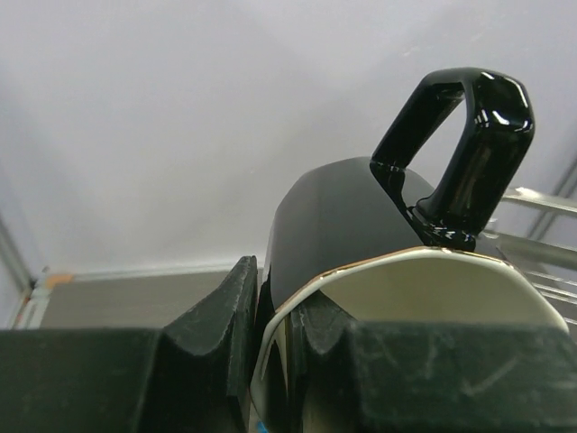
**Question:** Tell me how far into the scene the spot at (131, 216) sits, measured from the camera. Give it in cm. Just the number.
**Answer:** 76.5

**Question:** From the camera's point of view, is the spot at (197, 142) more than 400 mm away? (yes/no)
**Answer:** yes

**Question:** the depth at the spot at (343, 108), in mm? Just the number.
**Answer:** 710

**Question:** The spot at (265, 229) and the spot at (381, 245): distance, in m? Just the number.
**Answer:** 0.755

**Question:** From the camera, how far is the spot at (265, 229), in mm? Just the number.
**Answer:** 846

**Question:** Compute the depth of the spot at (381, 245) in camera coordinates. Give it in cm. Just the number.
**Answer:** 9.5

